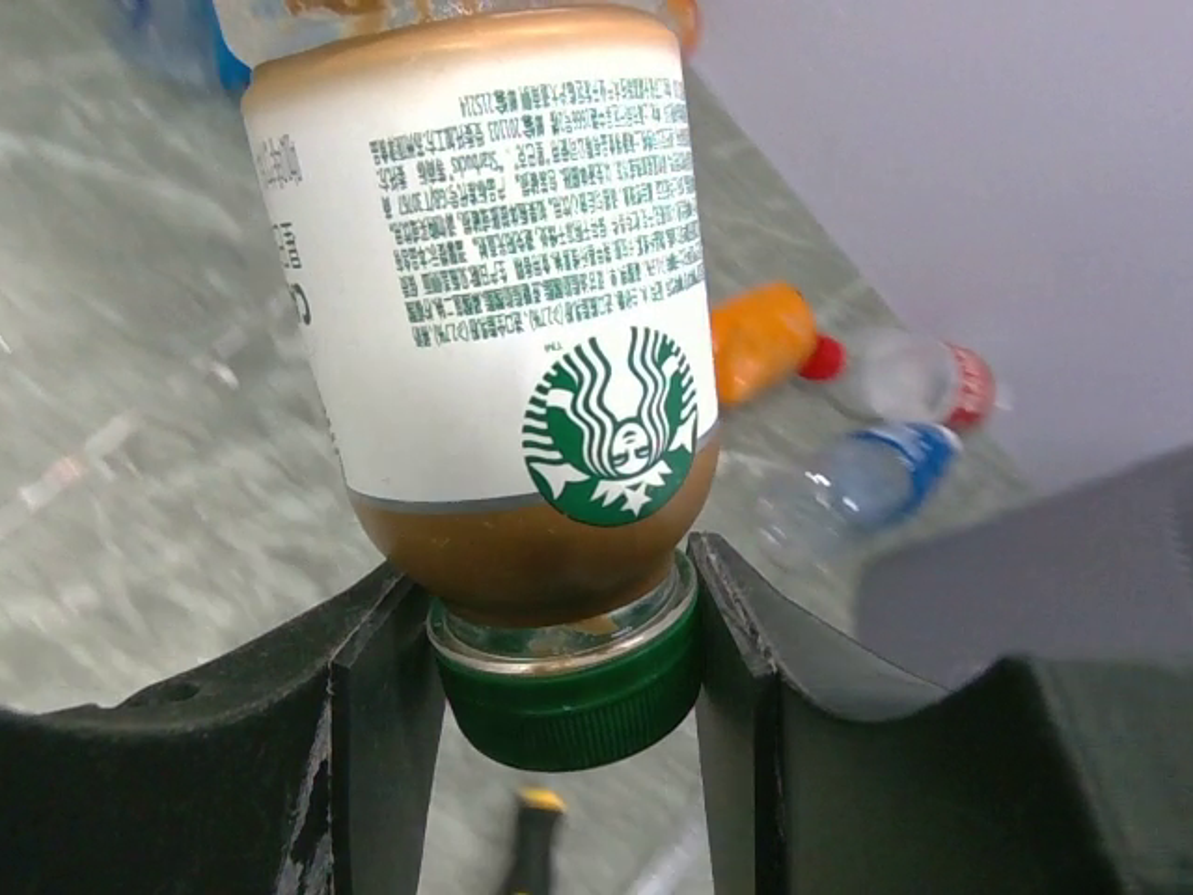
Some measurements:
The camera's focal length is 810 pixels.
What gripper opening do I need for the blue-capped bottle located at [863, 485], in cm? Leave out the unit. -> 6.3
